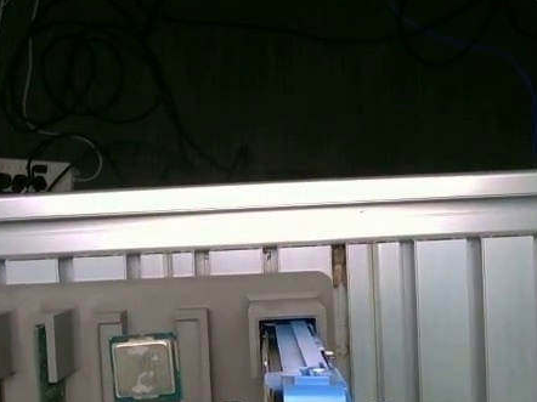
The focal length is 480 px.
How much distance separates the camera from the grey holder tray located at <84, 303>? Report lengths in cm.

27.0 centimeters

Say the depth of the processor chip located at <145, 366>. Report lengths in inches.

10.2 inches

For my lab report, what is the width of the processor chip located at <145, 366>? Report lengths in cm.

3.6 centimeters

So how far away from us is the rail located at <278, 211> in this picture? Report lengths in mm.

281 millimeters

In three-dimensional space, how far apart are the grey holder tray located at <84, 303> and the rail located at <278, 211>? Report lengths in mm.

122 millimeters

